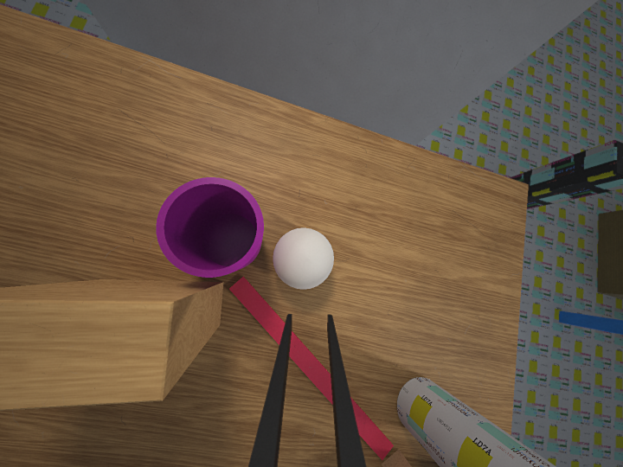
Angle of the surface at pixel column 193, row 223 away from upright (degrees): 2
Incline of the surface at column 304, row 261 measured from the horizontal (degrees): 11
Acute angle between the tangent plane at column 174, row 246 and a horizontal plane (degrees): 88
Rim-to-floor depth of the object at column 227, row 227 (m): 0.085
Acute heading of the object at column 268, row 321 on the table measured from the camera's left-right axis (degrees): 48
